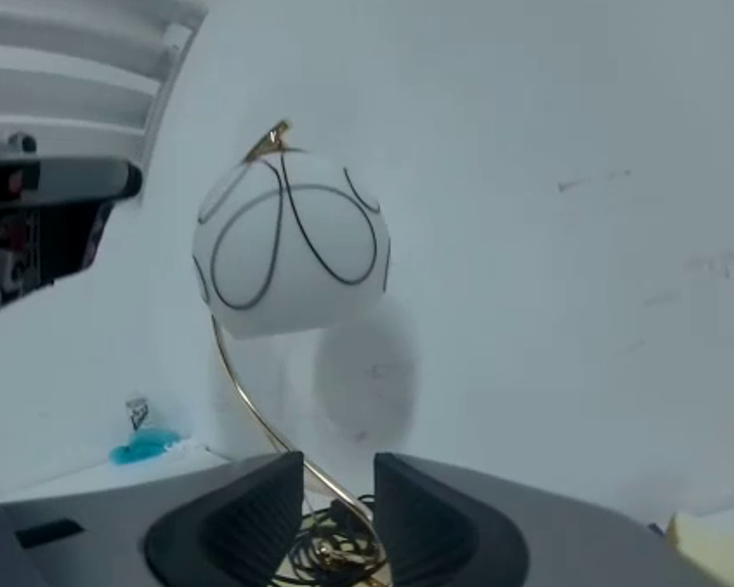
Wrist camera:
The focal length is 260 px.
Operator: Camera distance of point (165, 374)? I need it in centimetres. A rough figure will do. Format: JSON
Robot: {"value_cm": 58}
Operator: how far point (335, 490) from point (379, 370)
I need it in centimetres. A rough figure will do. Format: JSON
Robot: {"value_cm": 20}
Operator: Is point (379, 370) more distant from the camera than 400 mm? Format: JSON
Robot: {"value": false}
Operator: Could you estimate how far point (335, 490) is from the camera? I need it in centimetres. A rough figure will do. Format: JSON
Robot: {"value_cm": 30}
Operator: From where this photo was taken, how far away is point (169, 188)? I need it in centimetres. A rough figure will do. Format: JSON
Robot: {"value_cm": 54}
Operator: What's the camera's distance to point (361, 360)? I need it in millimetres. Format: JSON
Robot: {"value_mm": 292}
